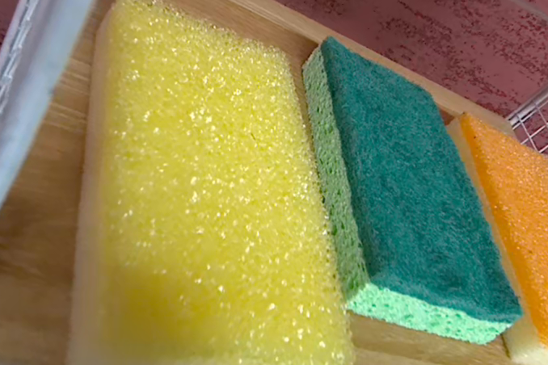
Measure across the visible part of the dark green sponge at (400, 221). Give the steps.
Real span ≈ 12.3 cm
Edge pixels: (330, 38), (445, 336)
Span in the image = √((445 − 330)² + (336 − 38)²) = 319 px
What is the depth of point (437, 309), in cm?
18.9
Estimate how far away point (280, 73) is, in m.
0.203
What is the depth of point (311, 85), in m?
0.245
